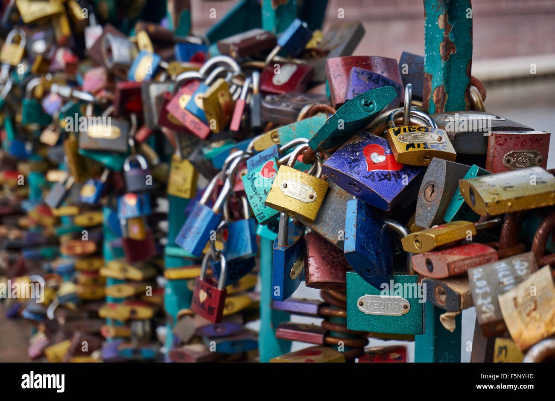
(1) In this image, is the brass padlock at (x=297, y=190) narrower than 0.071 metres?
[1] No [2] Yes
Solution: 2
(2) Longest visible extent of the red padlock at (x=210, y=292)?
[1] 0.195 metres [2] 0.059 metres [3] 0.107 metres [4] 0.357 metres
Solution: 2
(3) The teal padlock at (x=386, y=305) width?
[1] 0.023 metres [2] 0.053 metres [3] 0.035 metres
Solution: 2
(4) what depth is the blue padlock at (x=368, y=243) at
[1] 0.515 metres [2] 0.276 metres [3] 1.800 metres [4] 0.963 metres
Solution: 1
